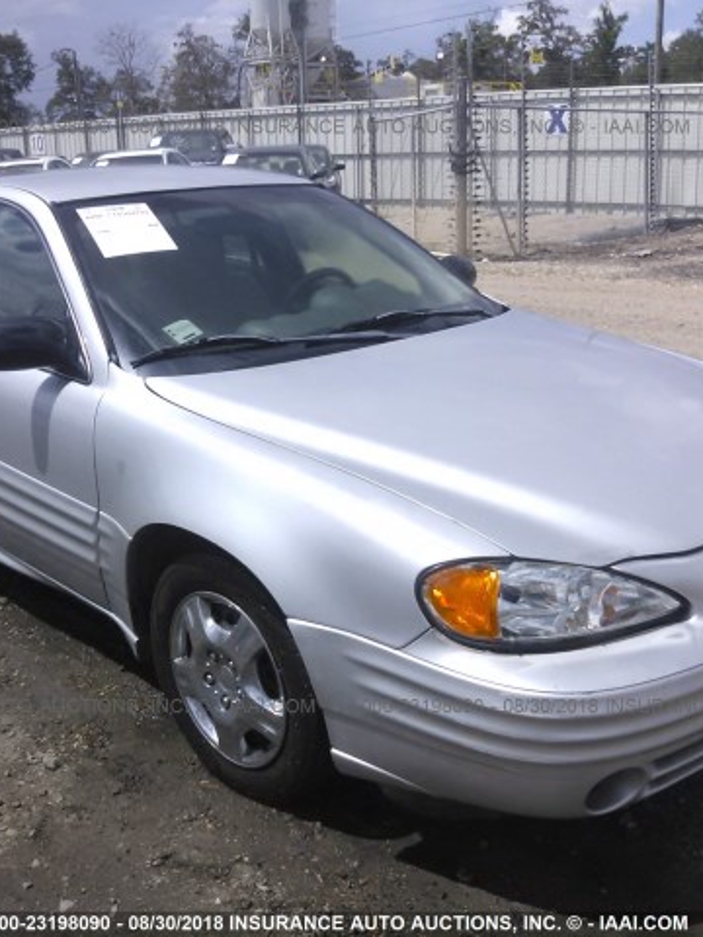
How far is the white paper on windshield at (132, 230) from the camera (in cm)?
376.8
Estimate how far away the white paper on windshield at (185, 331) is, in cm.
347.5
